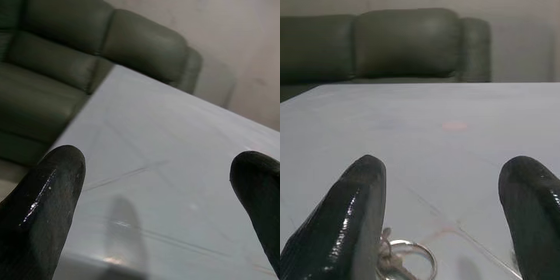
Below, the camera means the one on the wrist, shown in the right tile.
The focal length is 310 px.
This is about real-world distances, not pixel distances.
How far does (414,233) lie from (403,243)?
0.014 meters

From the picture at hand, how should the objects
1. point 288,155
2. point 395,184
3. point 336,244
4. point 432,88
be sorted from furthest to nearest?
point 432,88 → point 288,155 → point 395,184 → point 336,244

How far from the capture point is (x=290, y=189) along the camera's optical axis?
304mm

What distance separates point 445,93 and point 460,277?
0.624 m

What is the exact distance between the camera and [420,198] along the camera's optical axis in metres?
0.282

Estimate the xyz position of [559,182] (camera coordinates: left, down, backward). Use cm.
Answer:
(-3.5, 1.1, -7.8)

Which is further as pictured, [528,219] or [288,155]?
[288,155]

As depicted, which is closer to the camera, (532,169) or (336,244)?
(336,244)

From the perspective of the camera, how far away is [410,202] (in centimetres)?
27.5

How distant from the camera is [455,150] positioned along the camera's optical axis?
0.393m

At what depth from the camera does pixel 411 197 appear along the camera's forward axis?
0.284 meters

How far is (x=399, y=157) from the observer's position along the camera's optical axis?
1.222ft

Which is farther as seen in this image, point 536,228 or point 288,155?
point 288,155

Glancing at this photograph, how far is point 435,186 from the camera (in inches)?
11.90

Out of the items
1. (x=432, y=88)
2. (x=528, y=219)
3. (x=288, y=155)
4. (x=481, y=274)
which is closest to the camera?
(x=528, y=219)

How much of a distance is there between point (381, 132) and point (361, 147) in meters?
0.063

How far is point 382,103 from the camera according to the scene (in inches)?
26.99

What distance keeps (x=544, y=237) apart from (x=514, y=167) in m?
0.030

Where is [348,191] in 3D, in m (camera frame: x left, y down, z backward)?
(0.017, 0.012, -0.073)

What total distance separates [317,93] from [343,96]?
0.075 metres

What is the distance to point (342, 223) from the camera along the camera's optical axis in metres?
0.063

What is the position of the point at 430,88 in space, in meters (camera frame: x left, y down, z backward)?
(-0.026, -0.131, -0.805)
